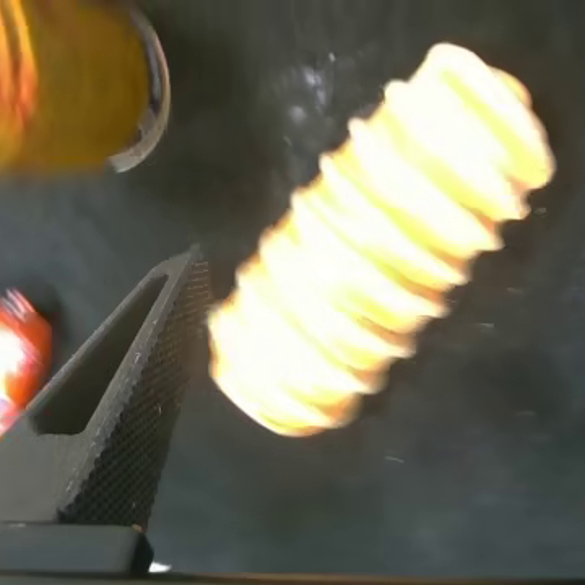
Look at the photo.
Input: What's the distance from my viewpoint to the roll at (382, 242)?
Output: 16 centimeters
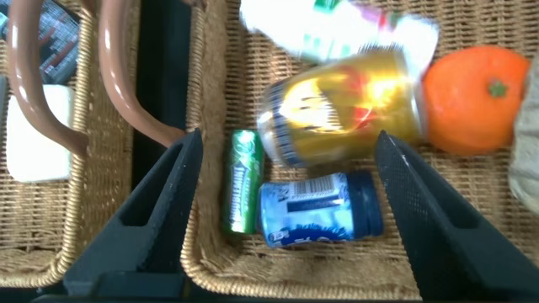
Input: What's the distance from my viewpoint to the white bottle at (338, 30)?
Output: 19 centimeters
